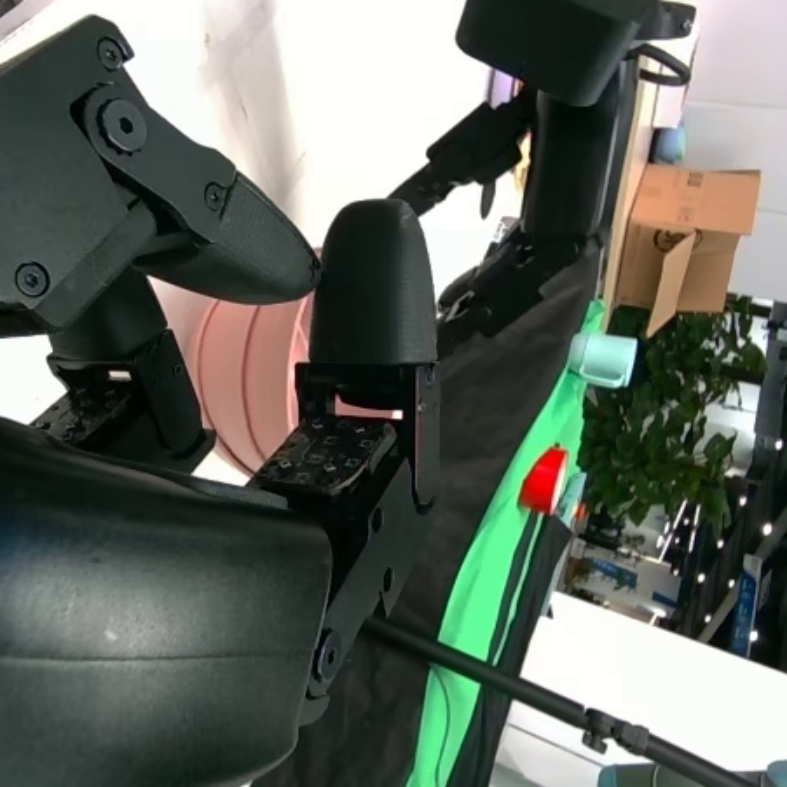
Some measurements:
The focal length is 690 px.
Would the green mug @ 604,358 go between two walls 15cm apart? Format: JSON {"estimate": true}
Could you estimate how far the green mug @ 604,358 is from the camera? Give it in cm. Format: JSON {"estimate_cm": 106.6}
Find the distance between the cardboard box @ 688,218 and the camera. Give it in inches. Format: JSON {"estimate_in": 76.5}
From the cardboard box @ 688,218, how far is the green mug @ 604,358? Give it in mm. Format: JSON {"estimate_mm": 1127}
